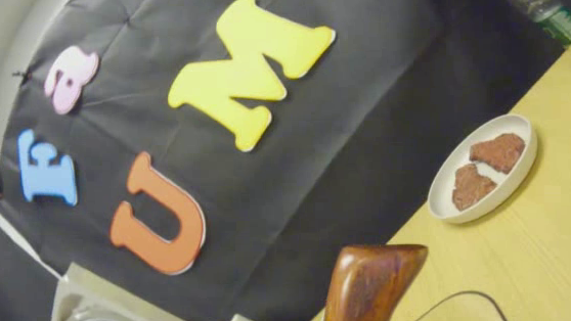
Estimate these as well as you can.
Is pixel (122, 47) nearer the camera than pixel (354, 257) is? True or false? false
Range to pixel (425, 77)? about 59.8 centimeters
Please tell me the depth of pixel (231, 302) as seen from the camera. about 78.4 centimeters
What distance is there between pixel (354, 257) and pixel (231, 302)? about 81.6 centimeters
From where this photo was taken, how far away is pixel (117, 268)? about 86.3 centimeters
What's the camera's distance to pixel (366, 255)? about 8.2 centimeters
